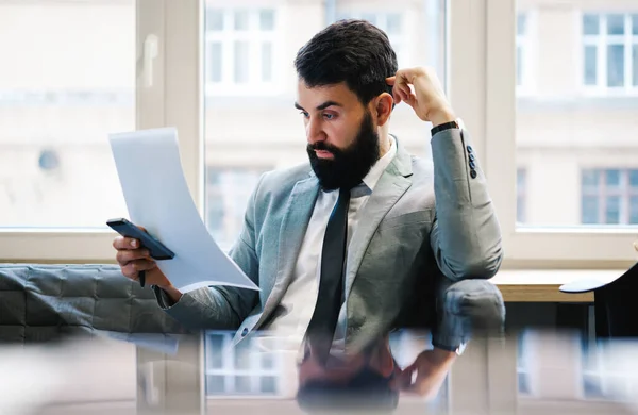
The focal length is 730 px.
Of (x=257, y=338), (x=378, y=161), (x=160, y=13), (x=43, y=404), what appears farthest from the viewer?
(x=160, y=13)

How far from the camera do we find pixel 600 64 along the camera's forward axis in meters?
2.49

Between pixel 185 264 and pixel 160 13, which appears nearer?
pixel 185 264

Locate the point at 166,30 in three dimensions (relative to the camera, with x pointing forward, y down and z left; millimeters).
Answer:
(2398, -580, 500)

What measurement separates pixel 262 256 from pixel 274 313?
0.14 meters

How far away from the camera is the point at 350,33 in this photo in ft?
5.38

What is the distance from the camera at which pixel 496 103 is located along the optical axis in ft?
7.86

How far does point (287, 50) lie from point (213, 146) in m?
0.42

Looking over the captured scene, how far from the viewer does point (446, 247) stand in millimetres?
1502

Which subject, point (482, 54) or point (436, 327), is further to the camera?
point (482, 54)

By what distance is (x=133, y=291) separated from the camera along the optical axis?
201 cm

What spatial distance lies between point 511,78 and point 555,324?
80 cm

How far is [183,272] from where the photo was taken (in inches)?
50.7

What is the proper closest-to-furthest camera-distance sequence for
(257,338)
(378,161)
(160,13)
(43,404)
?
(43,404) < (257,338) < (378,161) < (160,13)

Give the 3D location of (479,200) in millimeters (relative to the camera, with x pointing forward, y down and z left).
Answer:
(1494, -14, -327)

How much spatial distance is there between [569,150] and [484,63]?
43cm

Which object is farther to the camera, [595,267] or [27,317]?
[595,267]

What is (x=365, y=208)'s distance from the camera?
163cm

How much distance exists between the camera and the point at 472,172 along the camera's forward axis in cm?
149

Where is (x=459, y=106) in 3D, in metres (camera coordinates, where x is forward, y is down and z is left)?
(2.41, -0.33, -0.46)

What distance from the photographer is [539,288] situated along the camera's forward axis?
198cm

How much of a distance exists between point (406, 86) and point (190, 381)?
1.12 metres

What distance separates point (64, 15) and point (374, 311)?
1.59 metres
